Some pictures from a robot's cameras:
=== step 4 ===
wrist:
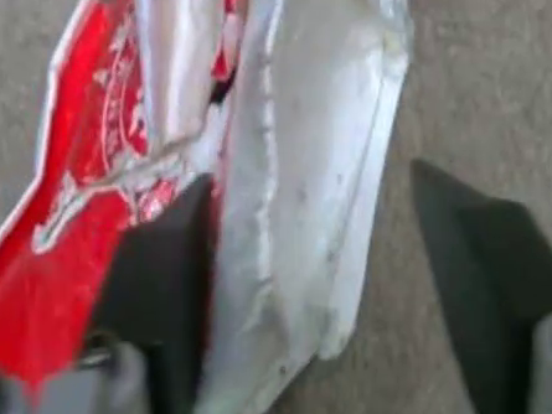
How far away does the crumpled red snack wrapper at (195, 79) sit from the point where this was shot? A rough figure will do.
14 centimeters
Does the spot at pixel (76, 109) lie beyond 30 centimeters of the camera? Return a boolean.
false
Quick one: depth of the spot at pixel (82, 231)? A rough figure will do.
14 centimeters
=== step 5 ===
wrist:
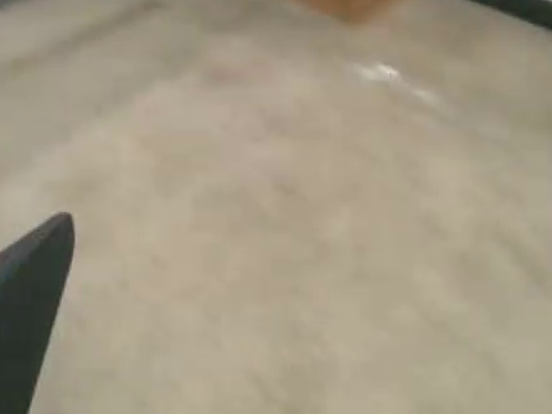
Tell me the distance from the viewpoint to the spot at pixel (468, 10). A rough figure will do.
127 centimeters
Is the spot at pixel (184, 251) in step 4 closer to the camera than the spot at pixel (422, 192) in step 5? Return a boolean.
true
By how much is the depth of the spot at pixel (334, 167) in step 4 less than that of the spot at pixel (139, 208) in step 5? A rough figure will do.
58 centimeters
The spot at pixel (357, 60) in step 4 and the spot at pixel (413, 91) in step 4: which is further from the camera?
the spot at pixel (413, 91) in step 4
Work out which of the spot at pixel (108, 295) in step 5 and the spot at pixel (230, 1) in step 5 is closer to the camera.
the spot at pixel (108, 295) in step 5
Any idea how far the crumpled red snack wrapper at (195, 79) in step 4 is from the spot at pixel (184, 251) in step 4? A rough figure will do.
5 centimeters
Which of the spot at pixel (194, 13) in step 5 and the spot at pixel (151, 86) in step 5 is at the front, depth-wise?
the spot at pixel (151, 86) in step 5
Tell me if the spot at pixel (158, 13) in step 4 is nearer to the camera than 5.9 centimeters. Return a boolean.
false
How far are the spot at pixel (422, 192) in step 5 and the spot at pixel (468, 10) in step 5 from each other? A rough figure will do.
60 centimeters
